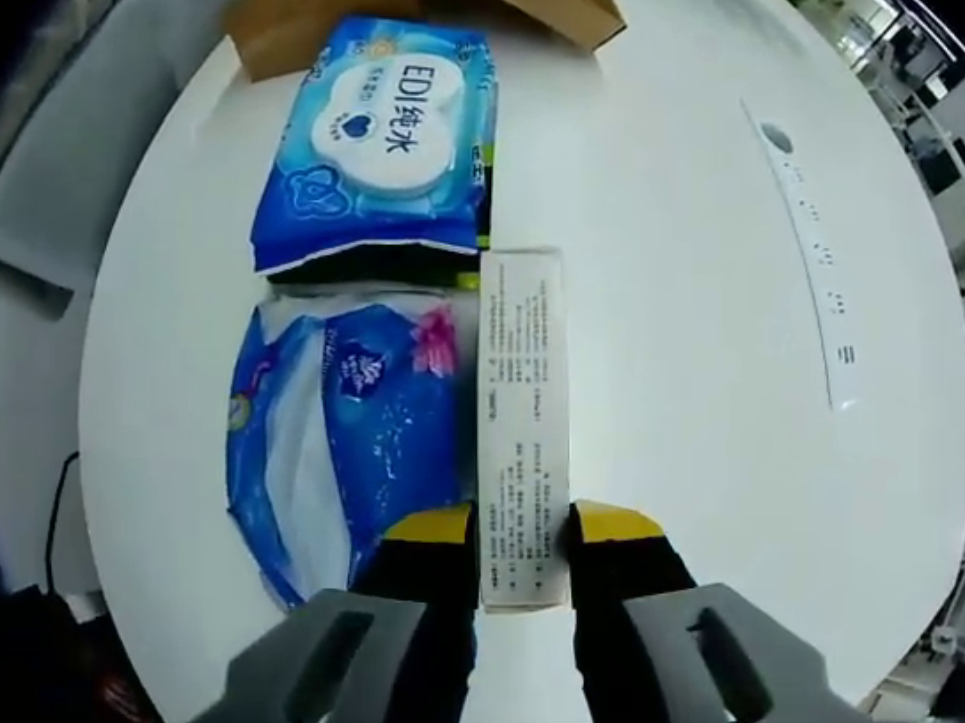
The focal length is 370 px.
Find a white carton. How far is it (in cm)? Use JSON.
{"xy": [524, 374], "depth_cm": 11.3}
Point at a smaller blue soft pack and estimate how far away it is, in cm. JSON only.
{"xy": [385, 153], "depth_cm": 14.6}
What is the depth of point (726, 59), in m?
0.287
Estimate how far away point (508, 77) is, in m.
0.223
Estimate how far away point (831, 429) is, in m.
0.194
